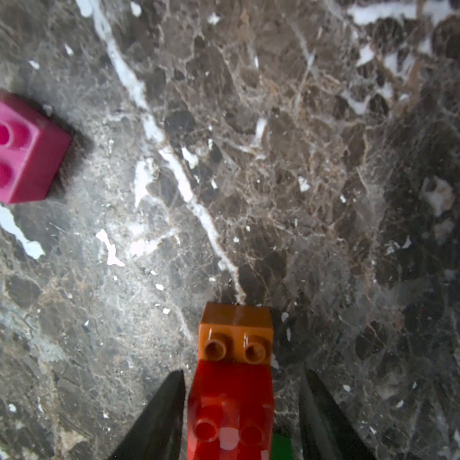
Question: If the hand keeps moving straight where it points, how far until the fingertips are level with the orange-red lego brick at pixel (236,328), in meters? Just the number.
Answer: 0.017

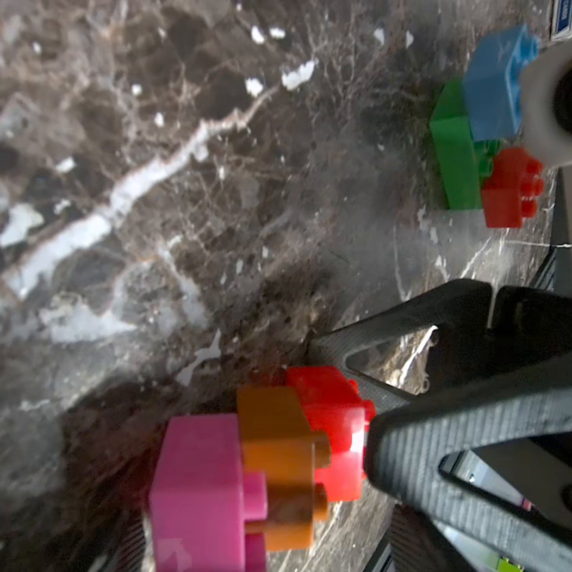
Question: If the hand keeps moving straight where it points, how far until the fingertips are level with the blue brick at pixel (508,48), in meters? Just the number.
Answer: 0.137

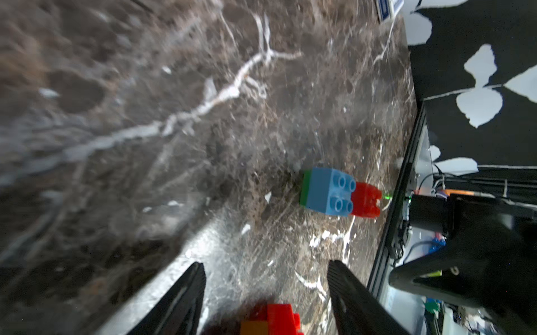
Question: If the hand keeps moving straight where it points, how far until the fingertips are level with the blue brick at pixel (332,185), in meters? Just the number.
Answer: 0.056

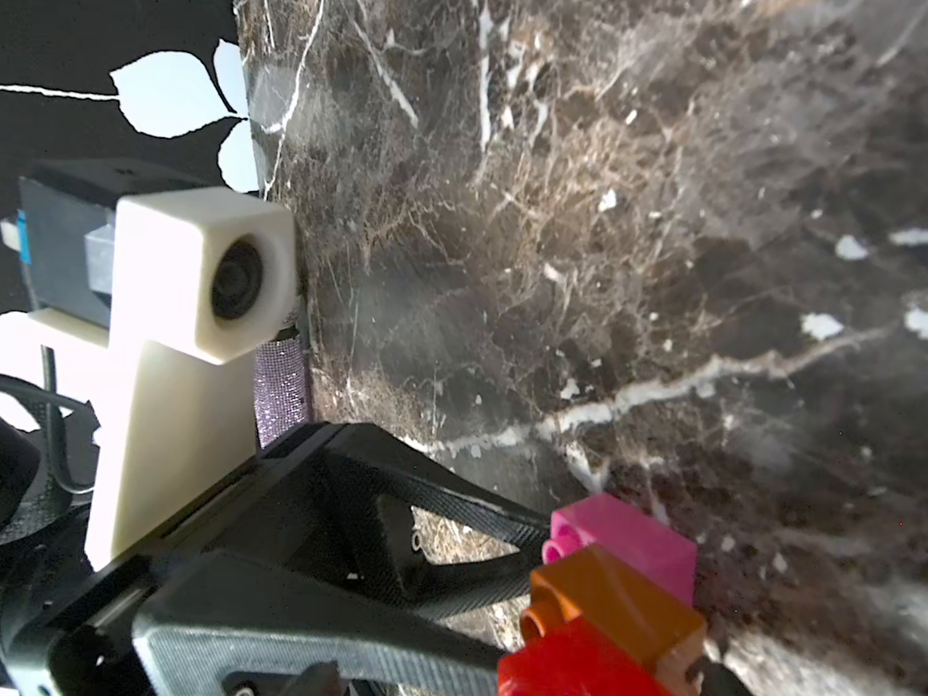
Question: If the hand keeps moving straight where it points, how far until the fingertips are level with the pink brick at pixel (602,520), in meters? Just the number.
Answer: 0.041

